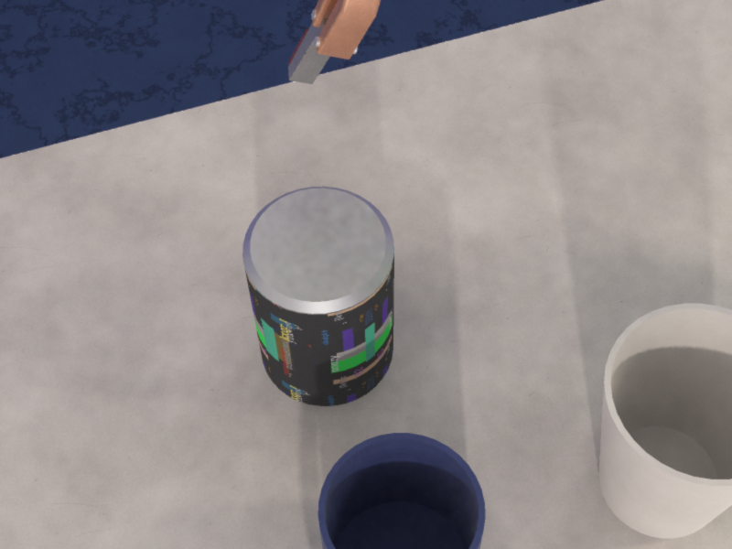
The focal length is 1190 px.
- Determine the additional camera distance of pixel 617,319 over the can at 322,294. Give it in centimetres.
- 11.6 cm.
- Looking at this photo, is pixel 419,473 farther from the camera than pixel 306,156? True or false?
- False.
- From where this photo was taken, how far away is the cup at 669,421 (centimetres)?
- 63.2 cm.
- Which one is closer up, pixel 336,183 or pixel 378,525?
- Pixel 378,525.
